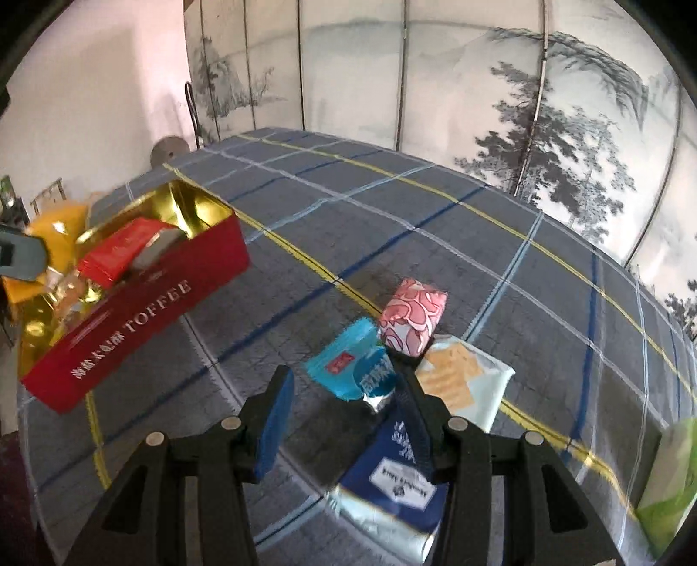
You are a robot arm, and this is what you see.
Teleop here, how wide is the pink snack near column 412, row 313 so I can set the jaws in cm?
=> about 3.1 centimeters
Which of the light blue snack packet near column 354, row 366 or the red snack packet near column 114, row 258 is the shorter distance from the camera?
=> the light blue snack packet
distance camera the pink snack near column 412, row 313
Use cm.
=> about 15.2 centimeters
